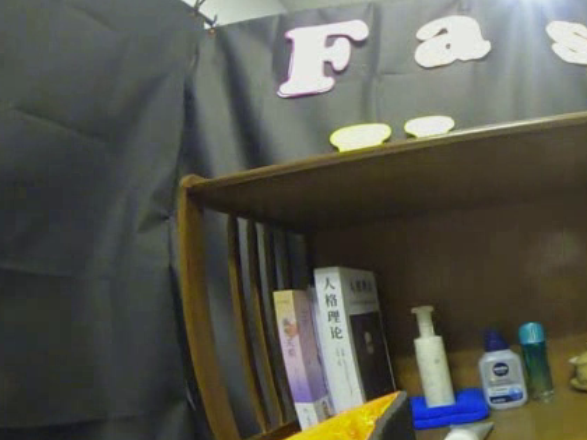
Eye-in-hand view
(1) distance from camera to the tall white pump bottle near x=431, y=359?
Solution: Approx. 24.2 in.
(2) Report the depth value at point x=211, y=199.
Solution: Approx. 23.3 in.
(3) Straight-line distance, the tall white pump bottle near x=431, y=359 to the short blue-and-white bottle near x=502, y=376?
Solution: Approx. 4.2 in.
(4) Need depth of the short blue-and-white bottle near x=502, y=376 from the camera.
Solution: Approx. 21.9 in.
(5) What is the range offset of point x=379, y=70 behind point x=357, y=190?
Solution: Approx. 31.2 in.
